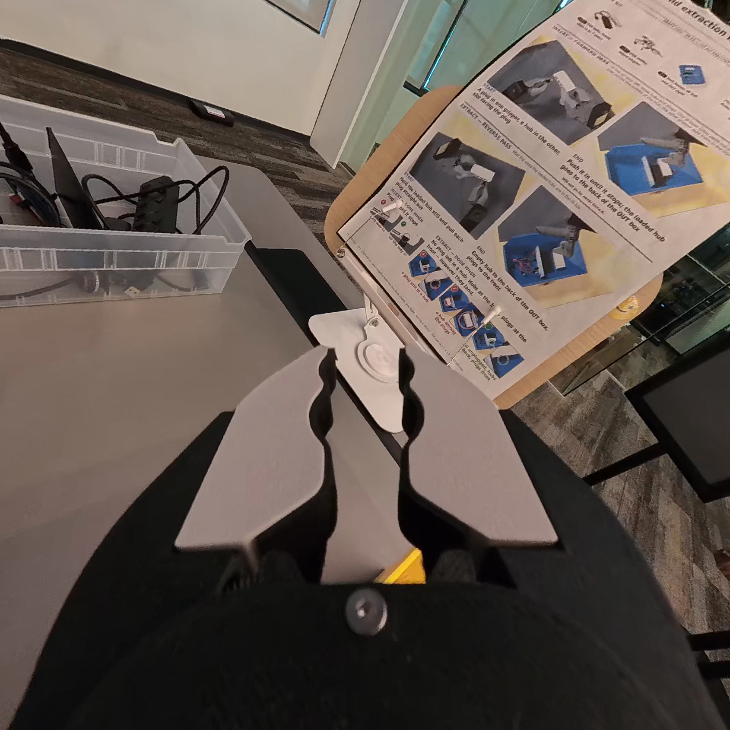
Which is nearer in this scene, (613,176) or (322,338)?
(613,176)

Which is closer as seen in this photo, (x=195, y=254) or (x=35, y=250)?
(x=35, y=250)

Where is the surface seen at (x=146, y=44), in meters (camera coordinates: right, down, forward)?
(-1.328, -1.947, 2.178)

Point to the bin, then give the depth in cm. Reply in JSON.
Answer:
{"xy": [208, 242], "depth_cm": 40.3}

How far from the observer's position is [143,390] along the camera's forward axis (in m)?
0.356

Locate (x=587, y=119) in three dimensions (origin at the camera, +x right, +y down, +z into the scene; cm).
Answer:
(22.2, -24.4, 34.6)

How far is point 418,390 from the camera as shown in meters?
0.103

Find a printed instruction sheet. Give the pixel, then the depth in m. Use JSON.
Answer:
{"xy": [562, 179], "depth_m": 0.345}

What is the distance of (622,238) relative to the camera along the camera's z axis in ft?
1.052

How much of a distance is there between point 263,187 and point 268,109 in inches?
110.87

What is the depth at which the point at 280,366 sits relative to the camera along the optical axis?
0.463 meters

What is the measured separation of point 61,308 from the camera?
36.8cm

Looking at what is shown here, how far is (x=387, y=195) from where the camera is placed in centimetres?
43.0

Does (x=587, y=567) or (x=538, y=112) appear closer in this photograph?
(x=587, y=567)

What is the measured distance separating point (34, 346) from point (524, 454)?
0.430 m

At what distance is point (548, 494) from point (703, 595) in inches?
110.25

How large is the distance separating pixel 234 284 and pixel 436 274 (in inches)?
11.79

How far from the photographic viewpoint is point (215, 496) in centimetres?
7.2

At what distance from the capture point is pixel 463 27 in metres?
3.464

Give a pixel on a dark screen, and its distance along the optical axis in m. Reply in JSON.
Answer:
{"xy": [719, 426], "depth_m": 0.629}

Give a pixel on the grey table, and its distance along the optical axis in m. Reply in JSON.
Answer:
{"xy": [91, 404], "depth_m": 0.324}
